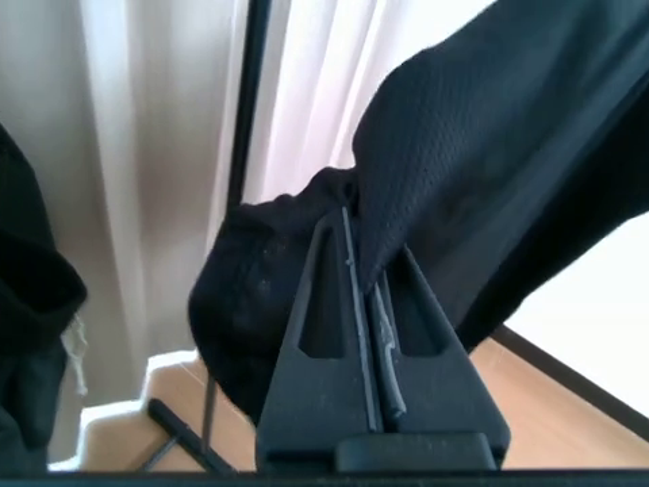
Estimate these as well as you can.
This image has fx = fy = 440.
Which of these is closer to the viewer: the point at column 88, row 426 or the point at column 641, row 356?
point at column 88, row 426
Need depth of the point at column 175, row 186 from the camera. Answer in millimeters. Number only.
797
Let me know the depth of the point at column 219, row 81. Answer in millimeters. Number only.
751
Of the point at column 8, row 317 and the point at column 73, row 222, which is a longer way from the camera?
point at column 73, row 222
